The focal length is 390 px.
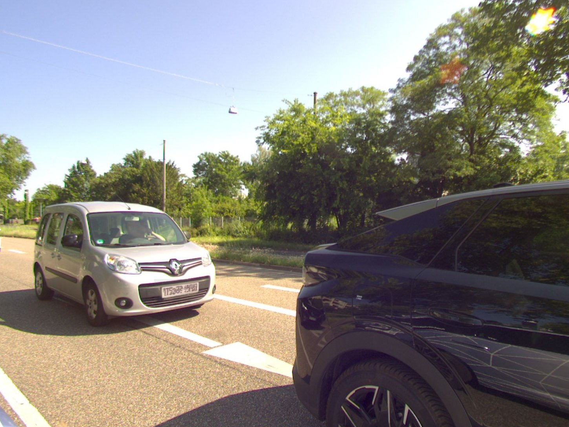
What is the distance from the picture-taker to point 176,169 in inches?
2034

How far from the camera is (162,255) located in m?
5.63

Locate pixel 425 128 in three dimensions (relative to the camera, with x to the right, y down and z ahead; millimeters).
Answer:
(6446, -3773, 17684)

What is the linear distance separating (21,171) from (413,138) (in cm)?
8581

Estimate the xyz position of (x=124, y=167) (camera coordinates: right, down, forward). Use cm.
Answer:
(-2372, -665, 5968)

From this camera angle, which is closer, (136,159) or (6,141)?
(136,159)

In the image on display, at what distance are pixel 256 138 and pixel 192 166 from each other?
39746 mm

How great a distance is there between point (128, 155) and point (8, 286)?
5269cm

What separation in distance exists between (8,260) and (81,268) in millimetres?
12332

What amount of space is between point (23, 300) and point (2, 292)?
4.94 ft

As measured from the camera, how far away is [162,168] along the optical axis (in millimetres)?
48971

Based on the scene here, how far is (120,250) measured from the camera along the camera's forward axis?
18.6ft

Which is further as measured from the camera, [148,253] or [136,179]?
[136,179]

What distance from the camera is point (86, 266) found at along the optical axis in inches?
220

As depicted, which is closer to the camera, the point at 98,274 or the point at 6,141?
the point at 98,274

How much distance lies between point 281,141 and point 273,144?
2431 mm

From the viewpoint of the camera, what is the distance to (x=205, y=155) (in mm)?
64599

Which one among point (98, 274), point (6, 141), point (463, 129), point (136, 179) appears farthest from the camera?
point (6, 141)

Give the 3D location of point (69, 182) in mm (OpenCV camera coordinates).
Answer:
(-38910, -5380, 73082)

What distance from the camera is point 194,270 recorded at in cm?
561

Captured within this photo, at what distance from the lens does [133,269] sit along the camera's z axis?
5.56 m

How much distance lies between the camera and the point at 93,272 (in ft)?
17.9

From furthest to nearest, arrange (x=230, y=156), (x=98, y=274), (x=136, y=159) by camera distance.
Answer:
(x=230, y=156) → (x=136, y=159) → (x=98, y=274)
